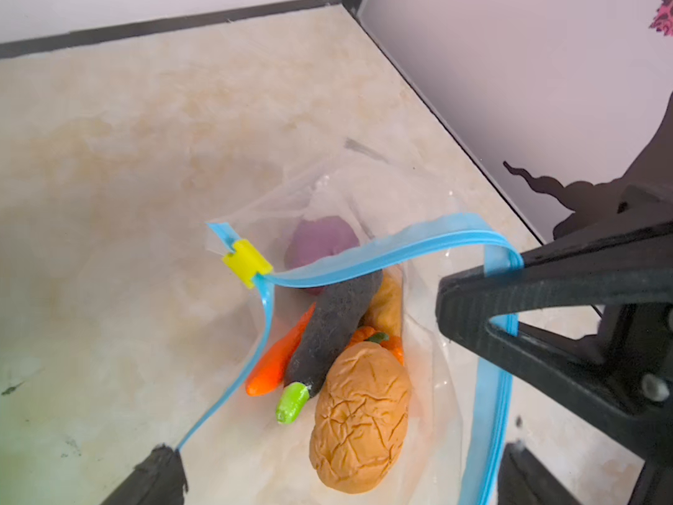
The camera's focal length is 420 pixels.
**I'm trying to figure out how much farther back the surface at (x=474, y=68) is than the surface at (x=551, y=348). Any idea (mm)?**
~470 mm

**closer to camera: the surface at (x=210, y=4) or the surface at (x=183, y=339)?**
The surface at (x=183, y=339)

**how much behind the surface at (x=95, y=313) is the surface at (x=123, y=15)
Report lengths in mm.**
~158 mm

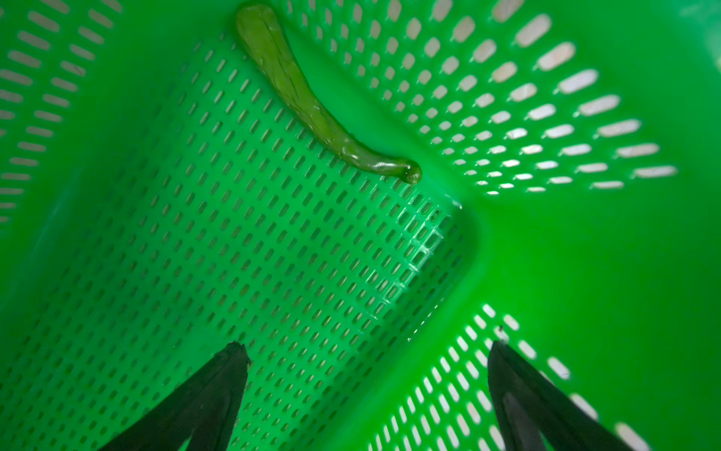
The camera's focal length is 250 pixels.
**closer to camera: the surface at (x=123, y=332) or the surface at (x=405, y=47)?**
The surface at (x=405, y=47)

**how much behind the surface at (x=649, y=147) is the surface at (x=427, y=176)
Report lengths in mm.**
~69 mm

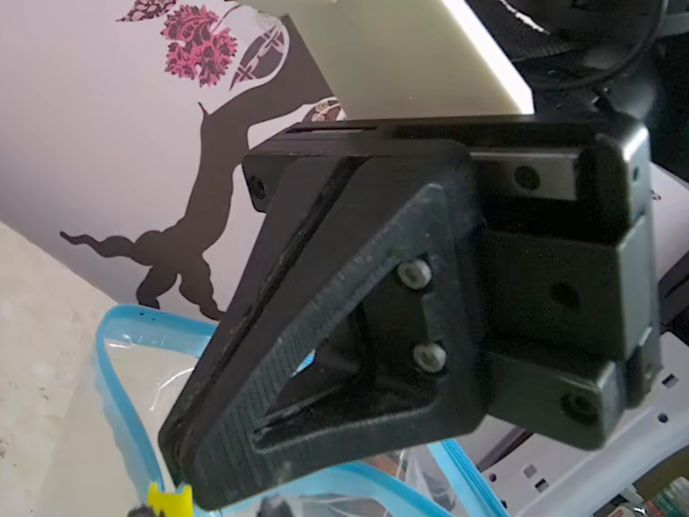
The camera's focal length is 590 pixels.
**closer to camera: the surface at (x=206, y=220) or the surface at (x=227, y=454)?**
The surface at (x=227, y=454)

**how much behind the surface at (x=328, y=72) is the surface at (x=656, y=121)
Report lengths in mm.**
~63 mm

